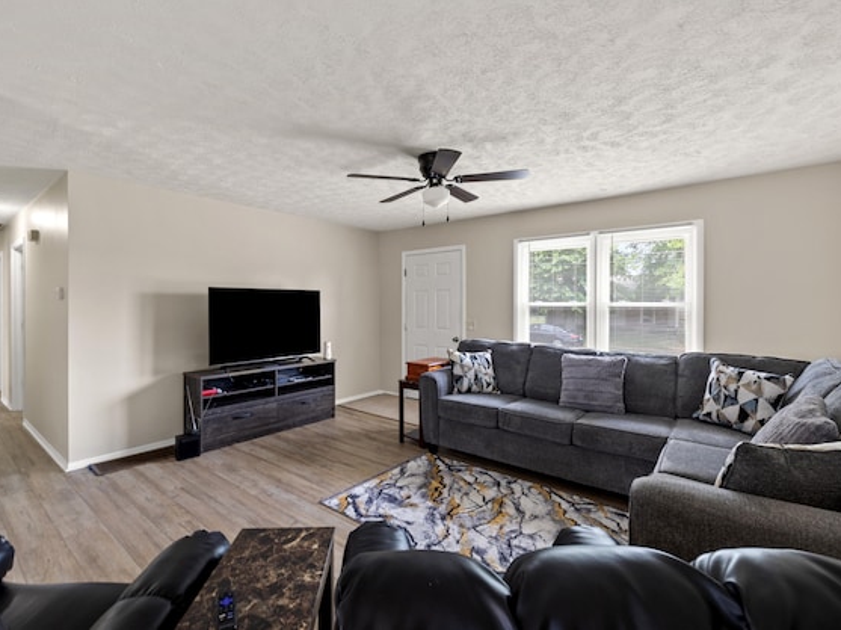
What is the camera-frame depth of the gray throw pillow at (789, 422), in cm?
175.9
